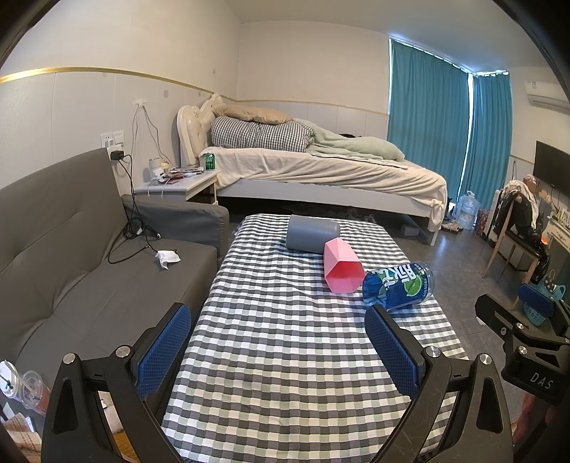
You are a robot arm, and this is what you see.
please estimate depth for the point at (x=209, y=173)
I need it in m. 1.311 meters
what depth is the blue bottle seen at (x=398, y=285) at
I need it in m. 0.269 meters
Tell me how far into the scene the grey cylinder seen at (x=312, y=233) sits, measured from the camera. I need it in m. 0.420 meters
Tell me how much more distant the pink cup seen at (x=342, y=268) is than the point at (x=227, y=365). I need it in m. 0.105 meters
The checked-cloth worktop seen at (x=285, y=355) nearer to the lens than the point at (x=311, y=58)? yep
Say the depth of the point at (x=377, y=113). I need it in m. 2.413 meters
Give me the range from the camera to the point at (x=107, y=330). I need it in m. 0.434 meters
